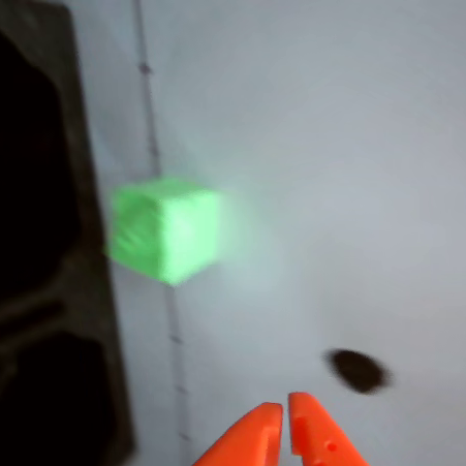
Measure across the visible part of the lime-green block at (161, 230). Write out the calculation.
Actual span ≈ 4.3 cm
Opposite edges: (112, 226), (217, 235)
Apparent span = √((217 - 112)² + (235 - 226)²) = 105 px
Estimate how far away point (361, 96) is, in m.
0.118
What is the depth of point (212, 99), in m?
0.145
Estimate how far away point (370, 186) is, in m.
0.125
